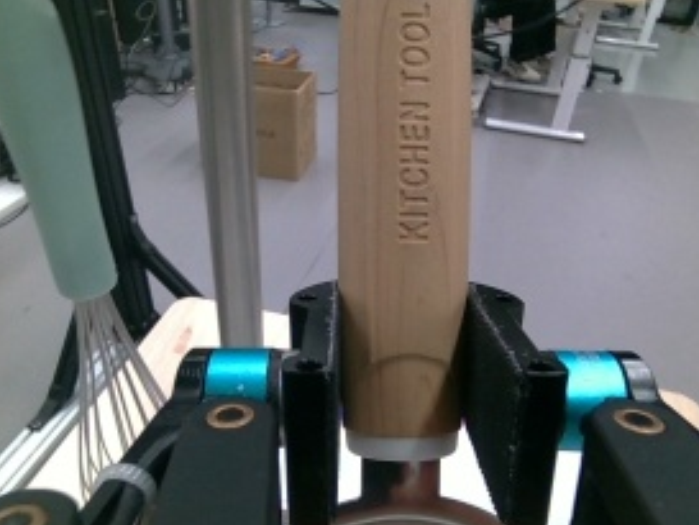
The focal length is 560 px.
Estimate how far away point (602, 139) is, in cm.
279.2
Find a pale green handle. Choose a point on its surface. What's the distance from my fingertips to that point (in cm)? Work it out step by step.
Where the fingertips would meet: at (396, 341), depth ~ 11.4 cm
Pale green handle: at (19, 37), depth ~ 14.7 cm
Forward = object depth - fingertip depth = 14.7 - 11.4 = 3.3 cm
Right of the fingertips ~ -9.7 cm
Down from the fingertips ~ -7.9 cm
Straight-line distance = sqrt(forward**2 + right**2 + down**2) = sqrt(3.3**2 + (-9.7)**2 + (-7.9)**2) = 12.9 cm
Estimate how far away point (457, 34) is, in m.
0.087
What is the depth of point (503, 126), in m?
2.798
